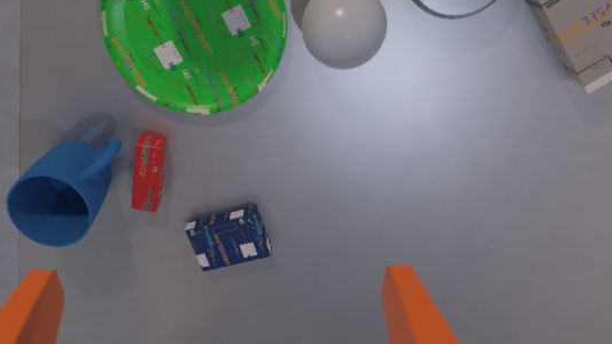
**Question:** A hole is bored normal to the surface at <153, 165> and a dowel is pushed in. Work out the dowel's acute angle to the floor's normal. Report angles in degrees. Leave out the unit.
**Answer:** 2

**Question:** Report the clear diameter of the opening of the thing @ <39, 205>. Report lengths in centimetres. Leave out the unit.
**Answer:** 6.9

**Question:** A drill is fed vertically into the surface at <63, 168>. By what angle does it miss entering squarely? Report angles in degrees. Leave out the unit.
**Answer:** 89

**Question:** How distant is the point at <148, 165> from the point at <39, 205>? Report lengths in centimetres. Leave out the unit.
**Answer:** 11.2

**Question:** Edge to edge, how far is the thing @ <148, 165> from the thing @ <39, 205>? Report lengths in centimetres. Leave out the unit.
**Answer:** 1.2

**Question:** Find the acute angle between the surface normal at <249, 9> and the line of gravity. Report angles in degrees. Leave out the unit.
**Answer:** 0

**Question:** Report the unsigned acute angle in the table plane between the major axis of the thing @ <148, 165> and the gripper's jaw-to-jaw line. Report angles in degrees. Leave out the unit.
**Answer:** 80

